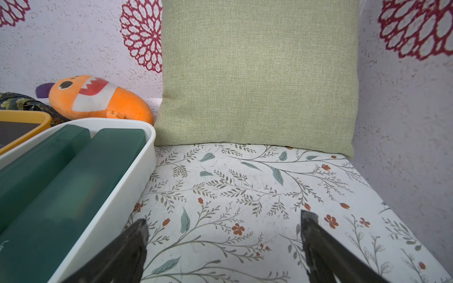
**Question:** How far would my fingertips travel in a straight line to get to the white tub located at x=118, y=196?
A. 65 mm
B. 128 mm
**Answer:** B

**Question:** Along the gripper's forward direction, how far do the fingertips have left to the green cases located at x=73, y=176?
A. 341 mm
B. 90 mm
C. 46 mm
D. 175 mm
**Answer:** B

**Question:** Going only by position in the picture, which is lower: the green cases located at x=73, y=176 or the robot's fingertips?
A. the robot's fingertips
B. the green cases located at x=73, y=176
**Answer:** A

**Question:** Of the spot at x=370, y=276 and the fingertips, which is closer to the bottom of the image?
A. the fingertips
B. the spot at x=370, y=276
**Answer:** B

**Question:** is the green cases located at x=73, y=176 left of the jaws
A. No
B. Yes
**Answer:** B

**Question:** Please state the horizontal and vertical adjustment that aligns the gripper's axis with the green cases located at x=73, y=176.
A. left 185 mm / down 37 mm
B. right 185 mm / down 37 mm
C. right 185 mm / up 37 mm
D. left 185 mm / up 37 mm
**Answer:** A

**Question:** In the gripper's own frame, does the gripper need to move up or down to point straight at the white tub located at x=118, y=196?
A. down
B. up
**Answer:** A

